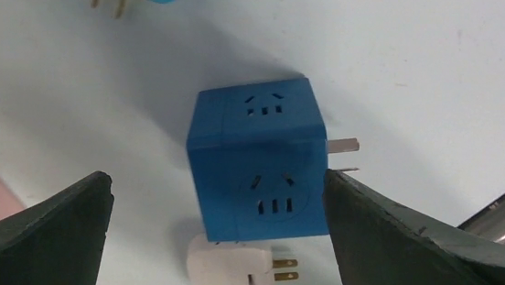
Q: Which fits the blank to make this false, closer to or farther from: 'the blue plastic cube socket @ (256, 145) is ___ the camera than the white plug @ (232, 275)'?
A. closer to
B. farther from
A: B
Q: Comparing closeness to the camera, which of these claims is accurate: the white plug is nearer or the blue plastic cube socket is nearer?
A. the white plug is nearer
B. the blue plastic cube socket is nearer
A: B
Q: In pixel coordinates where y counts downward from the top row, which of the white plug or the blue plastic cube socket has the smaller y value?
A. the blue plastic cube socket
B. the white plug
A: A
